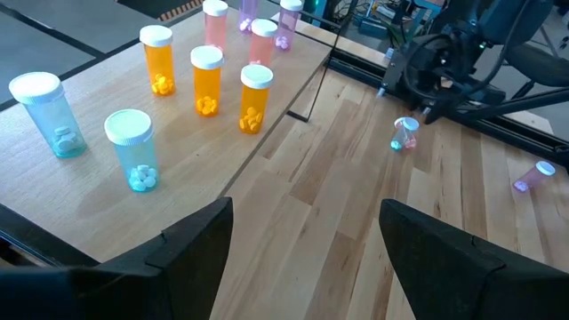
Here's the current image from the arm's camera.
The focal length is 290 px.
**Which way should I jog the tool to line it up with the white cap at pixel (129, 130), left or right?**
left

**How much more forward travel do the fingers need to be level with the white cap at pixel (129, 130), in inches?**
3.0 in

